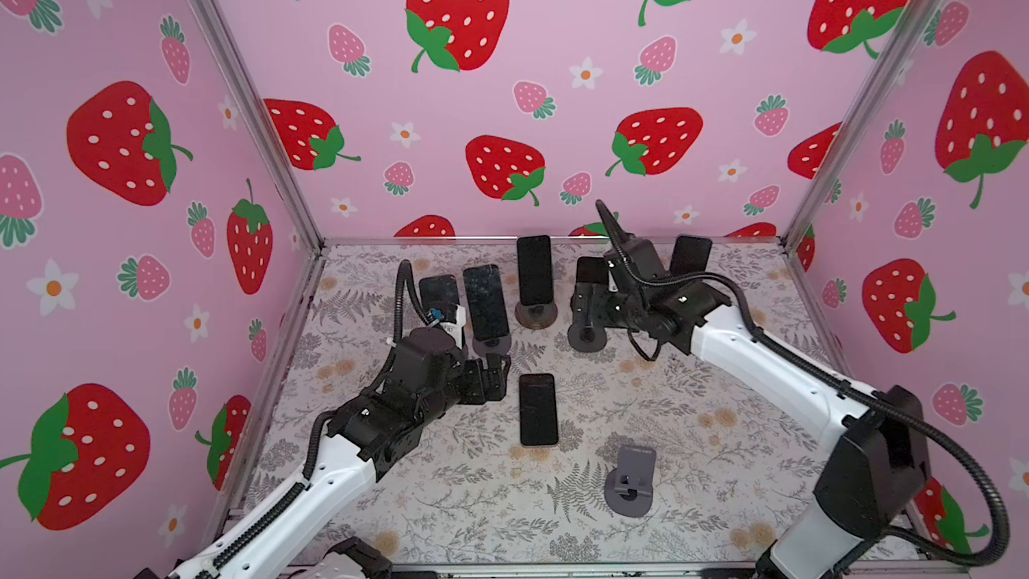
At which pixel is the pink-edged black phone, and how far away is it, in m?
(539, 415), 0.936 m
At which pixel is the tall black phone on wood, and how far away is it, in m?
(535, 276), 1.008 m
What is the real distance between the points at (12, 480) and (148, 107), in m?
0.509
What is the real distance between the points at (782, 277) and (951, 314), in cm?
39.3
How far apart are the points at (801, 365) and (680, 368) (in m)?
0.511
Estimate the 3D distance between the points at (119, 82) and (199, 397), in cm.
48.6
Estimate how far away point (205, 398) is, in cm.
84.2
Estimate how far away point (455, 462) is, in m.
0.891
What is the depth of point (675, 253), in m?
1.003
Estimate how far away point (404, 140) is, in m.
1.061
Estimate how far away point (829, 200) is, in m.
1.135
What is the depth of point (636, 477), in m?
0.801
